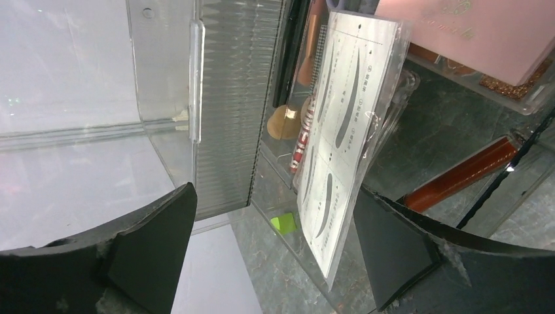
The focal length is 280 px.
Query: When handing tools across in bottom-to-top image order, which of the pink palette at (471, 33) or the brown-handled brush at (457, 176) passes over last?
Result: The pink palette
Query: To drag the pink palette at (471, 33) away from the red-patterned pencil at (301, 140), should I pull it leftward in the picture?
Result: No
Query: If the red-patterned pencil at (301, 140)'s image x-coordinate (increasing rightward) were mistakenly reported using the brown-handled brush at (457, 176)'s, would the value be too large or too small?
Result: Too large
Query: If I crop the image to keep only what lies right of the gripper, will the brown-handled brush at (457, 176) still be in the crop?
Result: Yes
Query: Scanning the image from left to right, would you reach the pink palette at (471, 33) after or before the gripper?
Result: After
